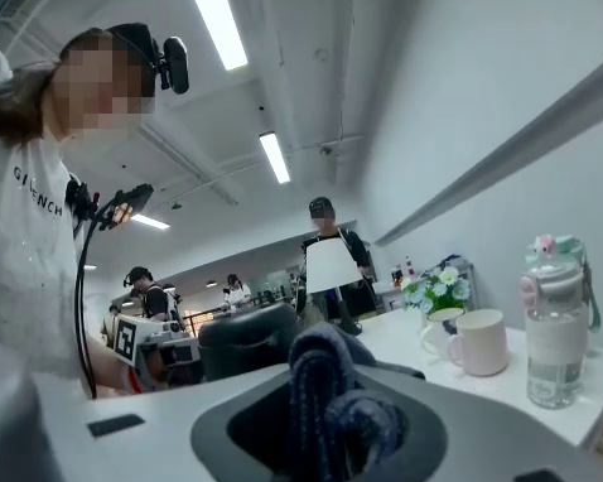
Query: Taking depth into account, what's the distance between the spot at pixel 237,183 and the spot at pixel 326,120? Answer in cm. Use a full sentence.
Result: The distance from the spot at pixel 237,183 to the spot at pixel 326,120 is 233 centimetres.
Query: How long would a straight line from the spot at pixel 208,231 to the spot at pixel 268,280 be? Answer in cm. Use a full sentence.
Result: The 3D distance between the spot at pixel 208,231 and the spot at pixel 268,280 comes to 203 centimetres.
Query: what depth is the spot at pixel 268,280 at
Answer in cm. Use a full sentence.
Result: The depth of the spot at pixel 268,280 is 515 centimetres.
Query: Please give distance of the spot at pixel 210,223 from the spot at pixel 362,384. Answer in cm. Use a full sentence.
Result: The straight-line distance between the spot at pixel 210,223 and the spot at pixel 362,384 is 528 centimetres.
